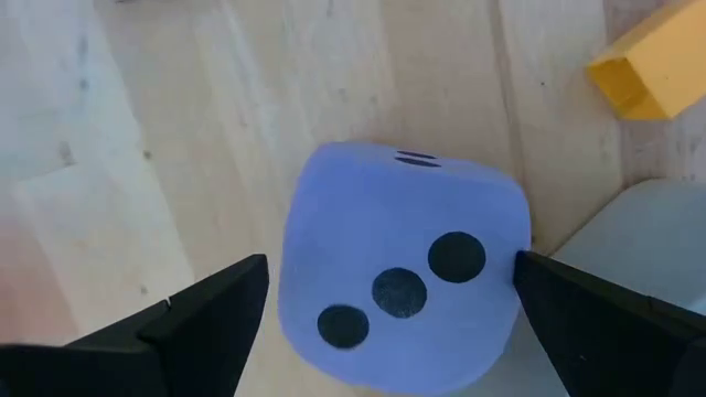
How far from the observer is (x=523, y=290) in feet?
0.335

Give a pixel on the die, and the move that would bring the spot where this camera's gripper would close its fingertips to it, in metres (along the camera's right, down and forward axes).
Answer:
[403, 280], offset (0.004, 0.005, -0.001)

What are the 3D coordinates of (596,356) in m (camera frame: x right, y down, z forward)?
(0.051, 0.033, 0.075)

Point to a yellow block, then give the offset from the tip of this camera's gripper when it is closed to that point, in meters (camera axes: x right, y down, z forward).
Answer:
(651, 71), offset (0.098, -0.067, 0.020)

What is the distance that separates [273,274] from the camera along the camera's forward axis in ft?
0.672

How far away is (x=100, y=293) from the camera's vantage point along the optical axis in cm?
22.3

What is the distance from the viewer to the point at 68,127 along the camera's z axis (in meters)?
0.197

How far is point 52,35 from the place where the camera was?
18.6 centimetres

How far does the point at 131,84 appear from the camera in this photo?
7.37 inches

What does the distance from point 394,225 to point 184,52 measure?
14.9cm

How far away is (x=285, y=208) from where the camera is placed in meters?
0.194

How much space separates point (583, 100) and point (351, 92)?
0.108 meters

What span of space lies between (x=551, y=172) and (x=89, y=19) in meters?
0.245

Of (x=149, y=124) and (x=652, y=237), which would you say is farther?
(x=149, y=124)

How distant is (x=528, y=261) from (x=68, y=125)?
0.781ft

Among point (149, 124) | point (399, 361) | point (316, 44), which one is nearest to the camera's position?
point (399, 361)

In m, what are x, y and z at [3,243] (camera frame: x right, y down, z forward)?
(-0.221, 0.026, 0.223)

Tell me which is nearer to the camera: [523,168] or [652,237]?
[652,237]

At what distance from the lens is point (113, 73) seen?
0.613 ft
